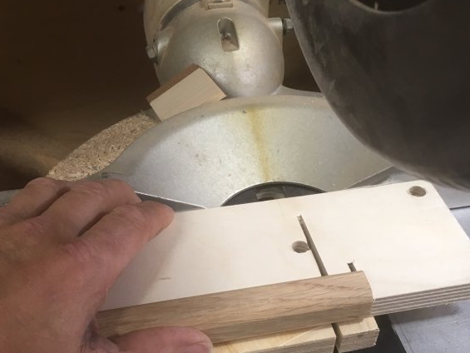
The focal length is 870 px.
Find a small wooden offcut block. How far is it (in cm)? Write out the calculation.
Pixel: (185, 93)
Endpoints: (150, 105), (215, 82)
Size in pixels = sqrt((215 - 150)^2 + (105 - 82)^2) = 69 px
Real size ≈ 6.0 cm
Depth = focal length * real size / size in pixels = 870 * 6.0 / 69 = 75.7 cm
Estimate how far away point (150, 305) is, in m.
0.539
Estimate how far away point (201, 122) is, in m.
0.722
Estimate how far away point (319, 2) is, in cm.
39.3
